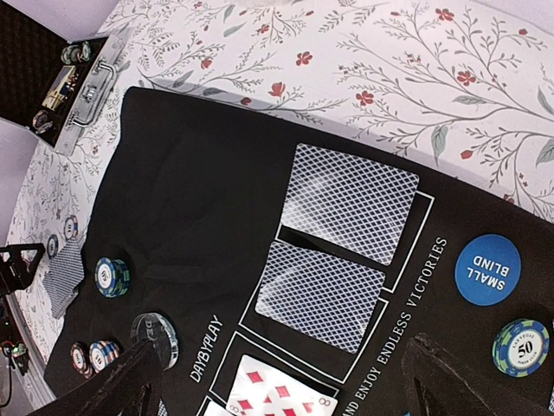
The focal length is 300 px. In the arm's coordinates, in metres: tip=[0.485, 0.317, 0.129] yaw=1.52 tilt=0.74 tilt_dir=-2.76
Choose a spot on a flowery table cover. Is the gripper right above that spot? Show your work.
Flowery table cover: at (445, 87)
Spot straight below the gripper: (341, 311)
Gap right in the picture ≈ 0.101 m
Gap up in the picture ≈ 0.164 m
Picture right, in the arm's axes = (cos(yaw), sin(yaw)) = (cos(1.52), sin(1.52)) = (0.051, 0.999)
Picture up, in the arm's axes = (-sin(yaw), cos(yaw)) = (-0.999, 0.051)
Move = gap right × picture right + gap up × picture up = 0.101 × (0.051, 0.999) + 0.164 × (-0.999, 0.051) = (-0.159, 0.109) m
Target = tip + move = (0.485, 0.317) + (-0.159, 0.109) = (0.326, 0.426) m
Distance to move = √((-0.159)² + 0.109²) = 0.193 m
Lined up (within 0.02 m)? 0.193 ≥ 0.02, so no
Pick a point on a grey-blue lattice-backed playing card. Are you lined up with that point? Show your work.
Grey-blue lattice-backed playing card: at (347, 199)
Spot straight below the gripper: (341, 311)
Gap right in the picture ≈ 0.011 m
Gap up in the picture ≈ 0.077 m
Picture right, in the arm's axes = (cos(yaw), sin(yaw)) = (cos(1.52), sin(1.52)) = (0.051, 0.999)
Picture up, in the arm's axes = (-sin(yaw), cos(yaw)) = (-0.999, 0.051)
Move = gap right × picture right + gap up × picture up = 0.011 × (0.051, 0.999) + 0.077 × (-0.999, 0.051) = (-0.076, 0.015) m
Target = tip + move = (0.485, 0.317) + (-0.076, 0.015) = (0.409, 0.332) m
Distance to move = √((-0.076)² + 0.015²) = 0.077 m
Lined up (within 0.02 m)? 0.077 ≥ 0.02, so no
